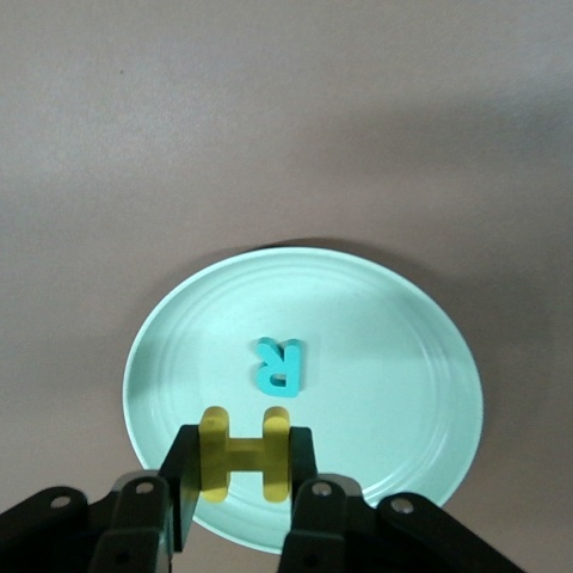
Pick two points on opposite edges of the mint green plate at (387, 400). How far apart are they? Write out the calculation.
Real size ≈ 18.6 cm
Opposite edges: (133, 341), (481, 398)
Apparent size = √((481 − 133)² + (398 − 341)²) = 353 px
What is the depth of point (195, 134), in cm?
23.9
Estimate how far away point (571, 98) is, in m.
0.218
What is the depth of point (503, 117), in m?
0.223
